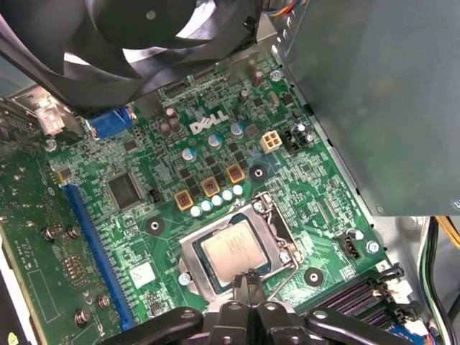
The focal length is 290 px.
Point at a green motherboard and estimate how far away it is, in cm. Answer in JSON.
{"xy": [154, 183], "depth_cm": 18.9}
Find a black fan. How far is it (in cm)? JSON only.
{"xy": [72, 44], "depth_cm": 11.1}
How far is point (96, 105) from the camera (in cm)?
13.1
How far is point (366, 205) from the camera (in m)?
0.201
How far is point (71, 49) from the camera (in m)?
0.115
